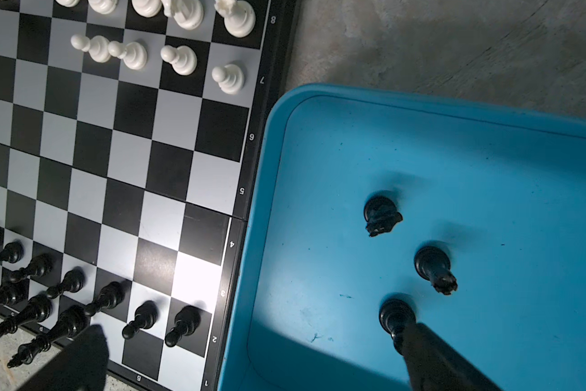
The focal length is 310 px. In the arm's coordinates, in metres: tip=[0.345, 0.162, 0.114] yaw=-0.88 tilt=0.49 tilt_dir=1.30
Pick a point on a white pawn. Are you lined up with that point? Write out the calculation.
White pawn: pixel (131, 53)
Going straight down, the gripper lands at: (298, 240)
Gap right in the image: about -0.102 m
Gap up in the image: about 0.110 m
Image right, in the arm's axes = (cos(yaw), sin(yaw)) = (cos(-0.88), sin(-0.88)) = (0.637, -0.771)
Image up, in the arm's axes = (-sin(yaw), cos(yaw)) = (0.771, 0.637)
Move = gap right * image right + gap up * image up = -0.102 * (0.637, -0.771) + 0.110 * (0.771, 0.637) = (0.020, 0.149) m
Target = tip + move = (0.345, 0.162) + (0.020, 0.149) = (0.365, 0.311) m
Distance to move = sqrt(0.020^2 + 0.149^2) = 0.150 m
Lined up (within 0.02 m)? 0.150 >= 0.02, so no
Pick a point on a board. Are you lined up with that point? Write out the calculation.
Board: pixel (104, 158)
Going straight down, the gripper lands at: (298, 240)
Gap right in the image: about -0.135 m
Gap up in the image: about 0.047 m
Image right, in the arm's axes = (cos(yaw), sin(yaw)) = (cos(-0.88), sin(-0.88)) = (0.637, -0.771)
Image up, in the arm's axes = (-sin(yaw), cos(yaw)) = (0.771, 0.637)
Move = gap right * image right + gap up * image up = -0.135 * (0.637, -0.771) + 0.047 * (0.771, 0.637) = (-0.050, 0.134) m
Target = tip + move = (0.345, 0.162) + (-0.050, 0.134) = (0.295, 0.296) m
Distance to move = sqrt((-0.050)^2 + 0.134^2) = 0.143 m
Lined up (within 0.02 m)? 0.143 >= 0.02, so no
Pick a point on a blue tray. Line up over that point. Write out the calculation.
Blue tray: pixel (544, 203)
Going straight down, the gripper lands at: (298, 240)
Gap right in the image: about 0.126 m
Gap up in the image: about 0.028 m
Image right, in the arm's axes = (cos(yaw), sin(yaw)) = (cos(-0.88), sin(-0.88)) = (0.637, -0.771)
Image up, in the arm's axes = (-sin(yaw), cos(yaw)) = (0.771, 0.637)
Move = gap right * image right + gap up * image up = 0.126 * (0.637, -0.771) + 0.028 * (0.771, 0.637) = (0.102, -0.079) m
Target = tip + move = (0.345, 0.162) + (0.102, -0.079) = (0.447, 0.083) m
Distance to move = sqrt(0.102^2 + (-0.079)^2) = 0.129 m
Lined up already (within 0.02 m)? 0.129 >= 0.02, so no
